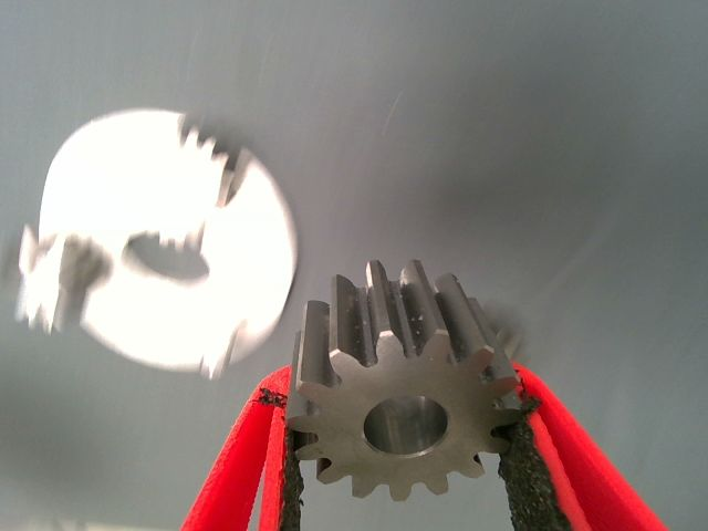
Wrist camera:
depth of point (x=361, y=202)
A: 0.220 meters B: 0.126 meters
A
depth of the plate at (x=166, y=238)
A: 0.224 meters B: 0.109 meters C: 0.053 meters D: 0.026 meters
A
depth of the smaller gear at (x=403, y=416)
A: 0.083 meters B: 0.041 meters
A
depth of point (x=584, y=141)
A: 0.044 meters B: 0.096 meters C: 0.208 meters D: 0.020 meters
C
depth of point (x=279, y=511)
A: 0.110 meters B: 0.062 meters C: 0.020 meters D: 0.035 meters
B
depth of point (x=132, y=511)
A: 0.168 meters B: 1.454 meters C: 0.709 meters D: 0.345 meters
D
